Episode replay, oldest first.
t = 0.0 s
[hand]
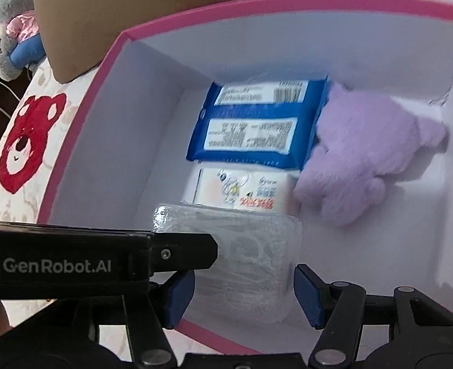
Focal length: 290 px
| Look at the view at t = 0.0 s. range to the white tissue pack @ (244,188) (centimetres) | 23.1 |
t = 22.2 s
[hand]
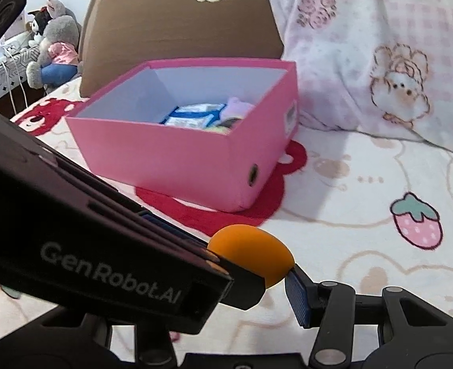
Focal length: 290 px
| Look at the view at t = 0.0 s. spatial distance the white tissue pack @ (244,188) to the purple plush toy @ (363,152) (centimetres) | 9.5 |
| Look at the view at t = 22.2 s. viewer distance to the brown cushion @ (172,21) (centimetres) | 57.8 |
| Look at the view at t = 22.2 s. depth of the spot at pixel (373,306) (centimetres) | 8.2 |
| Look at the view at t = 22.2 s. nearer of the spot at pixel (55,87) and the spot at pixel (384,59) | spot at pixel (384,59) |
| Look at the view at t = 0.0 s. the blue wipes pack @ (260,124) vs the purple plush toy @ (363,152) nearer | purple plush toy |
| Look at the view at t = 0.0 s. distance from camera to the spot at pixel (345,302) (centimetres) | 7.9 |
